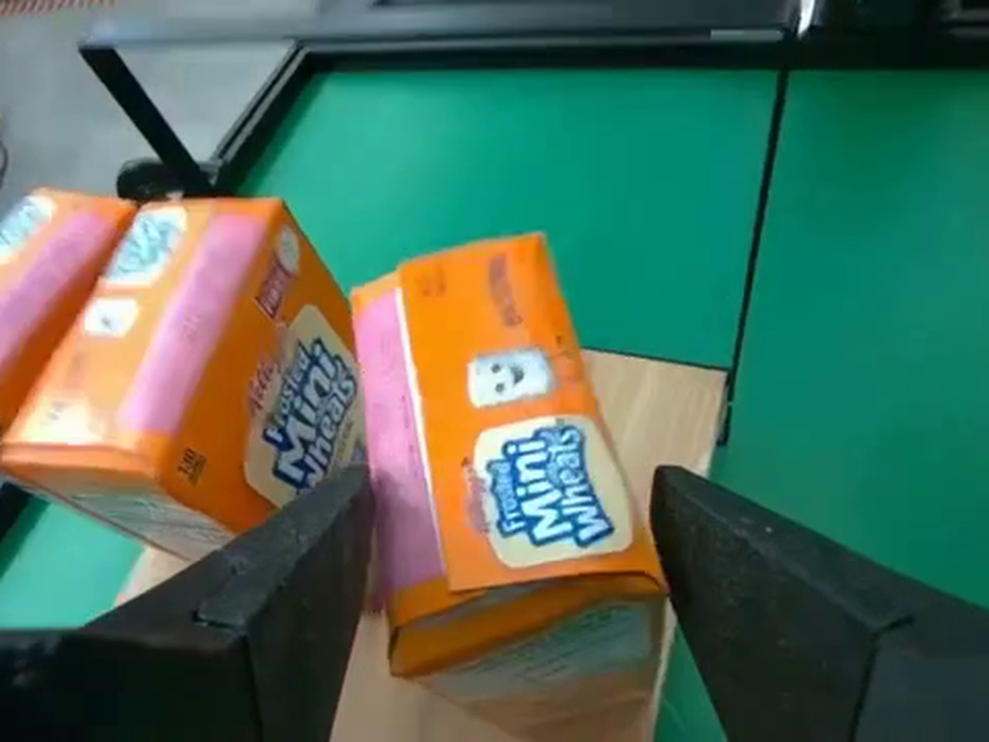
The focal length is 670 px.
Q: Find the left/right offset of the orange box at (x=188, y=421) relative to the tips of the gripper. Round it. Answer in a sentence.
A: The lateral move that lines the hand up with the orange box at (x=188, y=421) is 0.06 m to the left.
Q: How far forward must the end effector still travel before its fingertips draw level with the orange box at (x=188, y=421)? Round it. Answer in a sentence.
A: The remaining forward travel before the fingers are even with the orange box at (x=188, y=421) is 0.02 m.
